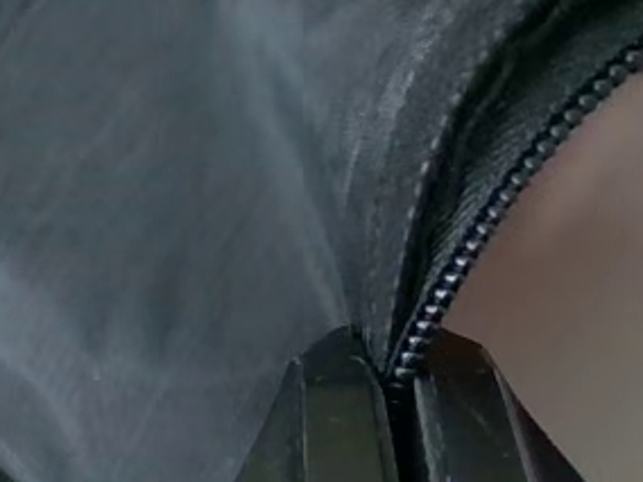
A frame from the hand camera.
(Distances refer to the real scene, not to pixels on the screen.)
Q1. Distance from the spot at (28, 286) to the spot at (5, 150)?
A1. The straight-line distance between the spot at (5, 150) and the spot at (28, 286) is 0.9 in.

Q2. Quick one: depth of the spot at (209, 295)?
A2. In camera coordinates, the spot at (209, 295) has a depth of 4.7 in.

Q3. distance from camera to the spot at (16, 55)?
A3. The range from the camera to the spot at (16, 55) is 5.5 in.

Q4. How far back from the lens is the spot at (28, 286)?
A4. The image puts the spot at (28, 286) at a depth of 5.1 in.

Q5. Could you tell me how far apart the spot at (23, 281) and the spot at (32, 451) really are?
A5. In the real scene, the spot at (23, 281) and the spot at (32, 451) are separated by 1.0 in, point to point.

